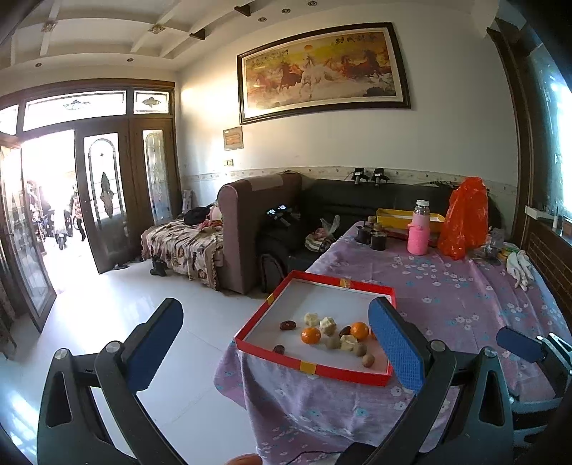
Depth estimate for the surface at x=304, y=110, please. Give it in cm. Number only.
202
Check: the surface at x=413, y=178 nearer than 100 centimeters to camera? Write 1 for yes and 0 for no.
0
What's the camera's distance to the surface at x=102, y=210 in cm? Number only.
225
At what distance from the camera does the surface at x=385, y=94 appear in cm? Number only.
155
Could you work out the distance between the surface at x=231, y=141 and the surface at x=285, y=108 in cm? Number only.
87
